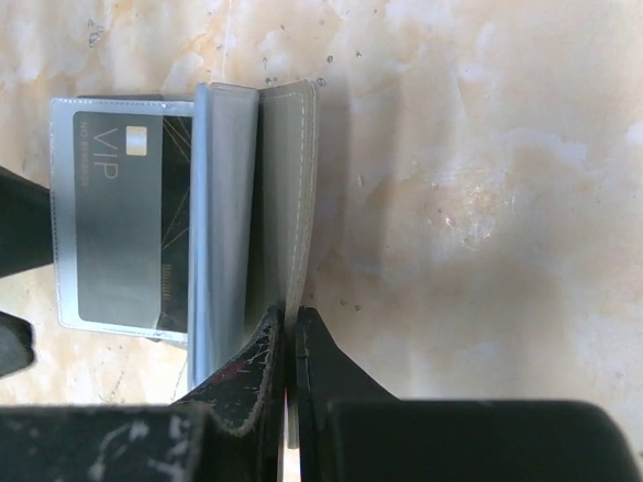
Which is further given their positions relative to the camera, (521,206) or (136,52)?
(136,52)

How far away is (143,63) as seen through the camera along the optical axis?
19.8cm

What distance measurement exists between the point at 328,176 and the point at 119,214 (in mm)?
86

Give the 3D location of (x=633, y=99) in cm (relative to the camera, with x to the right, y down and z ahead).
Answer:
(7.5, -3.4, 11.6)

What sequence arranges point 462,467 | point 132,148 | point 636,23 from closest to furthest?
1. point 462,467
2. point 636,23
3. point 132,148

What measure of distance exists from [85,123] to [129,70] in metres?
0.035

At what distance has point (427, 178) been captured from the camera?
0.144 metres

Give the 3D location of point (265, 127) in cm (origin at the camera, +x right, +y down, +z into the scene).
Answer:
(-1.7, -3.4, 14.4)

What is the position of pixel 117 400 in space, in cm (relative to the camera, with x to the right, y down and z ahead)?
(-10.3, 8.0, 23.4)

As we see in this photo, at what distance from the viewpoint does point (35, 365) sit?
270 millimetres

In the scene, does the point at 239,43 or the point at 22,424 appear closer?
the point at 22,424

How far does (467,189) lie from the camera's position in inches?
5.43

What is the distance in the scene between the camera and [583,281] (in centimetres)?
12.6

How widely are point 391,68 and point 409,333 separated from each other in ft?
0.270

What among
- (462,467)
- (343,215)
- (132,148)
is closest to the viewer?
(462,467)

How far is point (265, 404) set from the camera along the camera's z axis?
7.6 cm

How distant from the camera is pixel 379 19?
14.5 centimetres

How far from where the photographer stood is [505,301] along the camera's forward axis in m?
0.136

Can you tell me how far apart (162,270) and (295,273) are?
0.075 m

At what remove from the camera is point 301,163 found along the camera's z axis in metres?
0.132

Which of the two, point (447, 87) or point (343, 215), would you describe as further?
point (343, 215)

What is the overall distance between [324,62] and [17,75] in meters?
0.187

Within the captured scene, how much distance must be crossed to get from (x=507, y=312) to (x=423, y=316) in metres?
0.025
